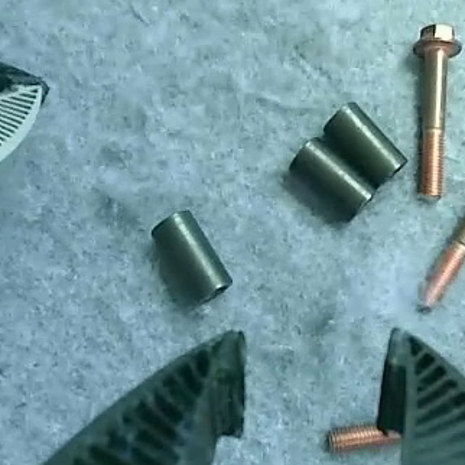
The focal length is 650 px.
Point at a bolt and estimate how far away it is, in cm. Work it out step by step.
Position in the image: (438, 45)
Edges: (418, 191), (440, 25)
Size in the image = √((440 − 418)² + (191 − 25)²) = 167 px
Actual size ≈ 7.2 cm
Distance from the camera = focal length × actual size ÷ size in the image = 650 × 7.2 ÷ 167 = 28.0 cm
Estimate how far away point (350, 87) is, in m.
0.286
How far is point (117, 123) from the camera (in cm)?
27.4
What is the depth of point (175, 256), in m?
0.252
